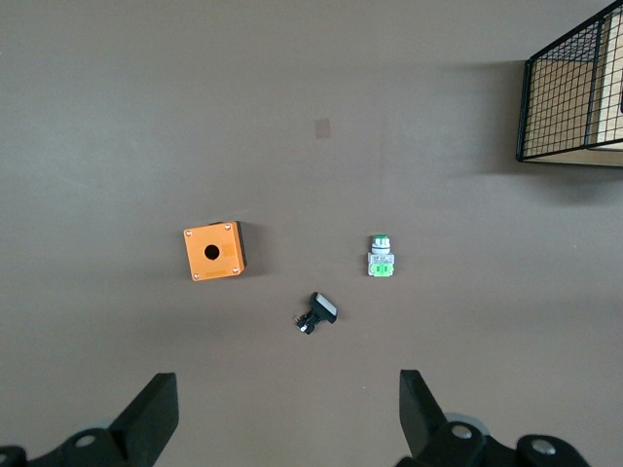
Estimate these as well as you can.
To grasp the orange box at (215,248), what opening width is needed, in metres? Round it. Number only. 0.08
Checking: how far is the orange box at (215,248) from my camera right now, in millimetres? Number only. 552
